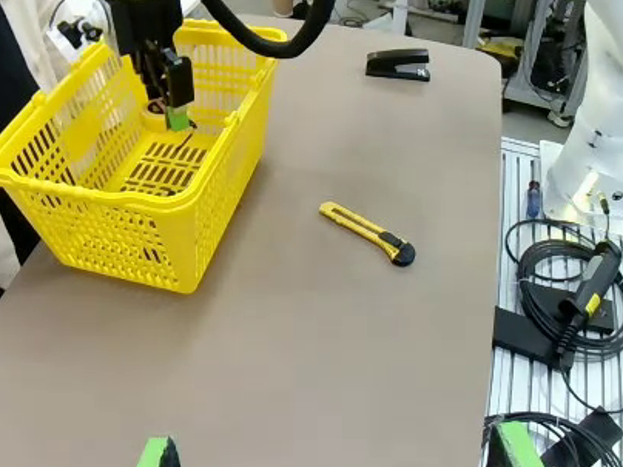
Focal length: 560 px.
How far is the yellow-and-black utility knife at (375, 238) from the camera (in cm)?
75.7
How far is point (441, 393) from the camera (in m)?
0.580
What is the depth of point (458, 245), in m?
0.717
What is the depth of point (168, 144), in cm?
81.8
